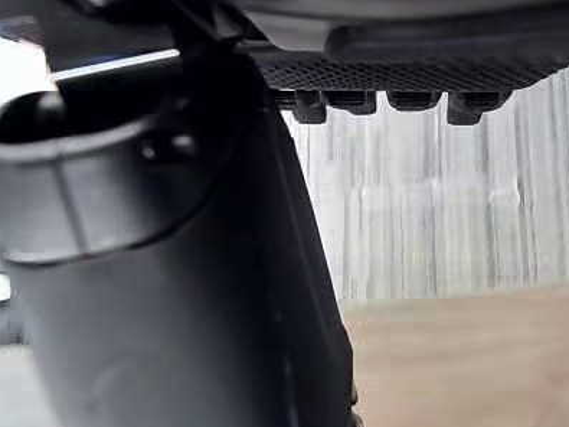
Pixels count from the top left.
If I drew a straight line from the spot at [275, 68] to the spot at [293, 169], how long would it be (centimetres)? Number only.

1.6

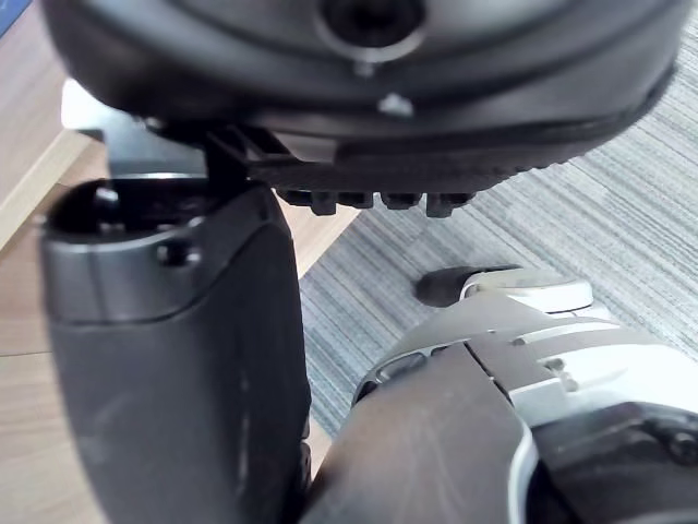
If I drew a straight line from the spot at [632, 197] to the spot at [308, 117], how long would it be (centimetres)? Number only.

74.1

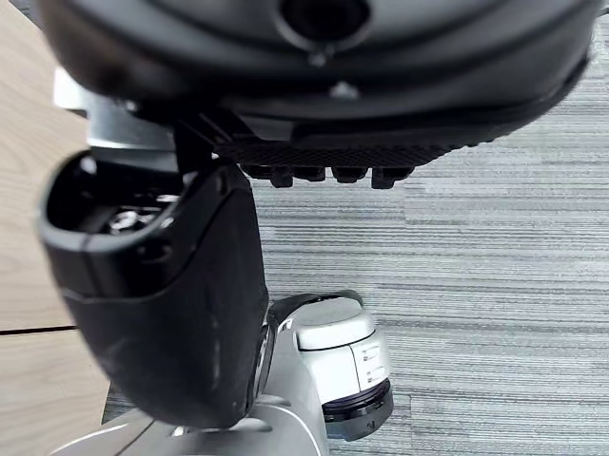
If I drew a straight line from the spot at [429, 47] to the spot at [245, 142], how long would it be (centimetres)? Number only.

4.0

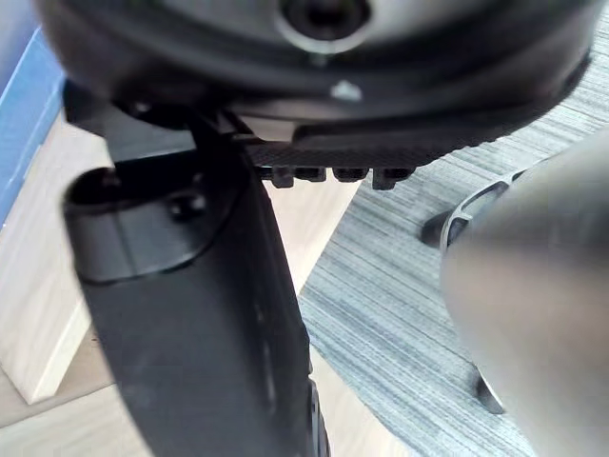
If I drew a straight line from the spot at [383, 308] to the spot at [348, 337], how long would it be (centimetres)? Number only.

10.0

